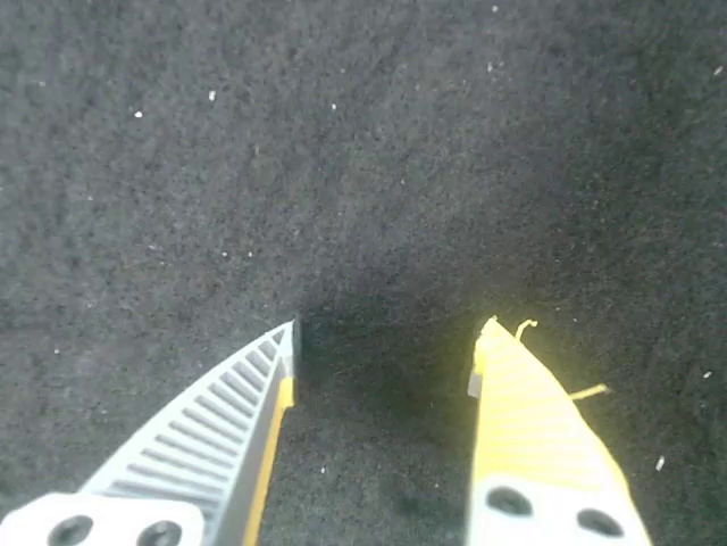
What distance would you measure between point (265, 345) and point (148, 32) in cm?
7.2

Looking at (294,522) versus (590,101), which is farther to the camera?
(294,522)

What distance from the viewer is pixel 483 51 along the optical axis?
0.114 m

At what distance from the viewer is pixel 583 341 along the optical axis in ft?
0.431

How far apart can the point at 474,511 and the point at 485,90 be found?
86mm

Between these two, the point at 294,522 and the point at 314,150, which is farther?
the point at 294,522

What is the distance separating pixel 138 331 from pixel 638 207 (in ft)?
0.408

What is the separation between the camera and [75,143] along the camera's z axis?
0.116m

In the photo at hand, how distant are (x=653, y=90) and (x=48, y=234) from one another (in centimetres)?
14.3

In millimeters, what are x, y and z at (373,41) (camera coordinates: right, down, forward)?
(5, -49, 113)

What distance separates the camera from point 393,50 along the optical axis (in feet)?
0.372

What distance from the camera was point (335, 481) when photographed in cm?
13.9

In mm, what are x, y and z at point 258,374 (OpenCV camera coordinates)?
(-18, 22, 104)

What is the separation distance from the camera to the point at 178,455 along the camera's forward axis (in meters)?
0.084

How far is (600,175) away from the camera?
0.398 feet

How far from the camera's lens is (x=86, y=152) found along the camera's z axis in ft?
0.383

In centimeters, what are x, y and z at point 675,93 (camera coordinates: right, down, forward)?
(7.4, -3.9, 11.8)

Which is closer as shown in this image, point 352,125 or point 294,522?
point 352,125

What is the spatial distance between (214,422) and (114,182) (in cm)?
6.1

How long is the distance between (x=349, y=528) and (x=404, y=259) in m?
0.077

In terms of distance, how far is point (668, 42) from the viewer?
11.5 cm
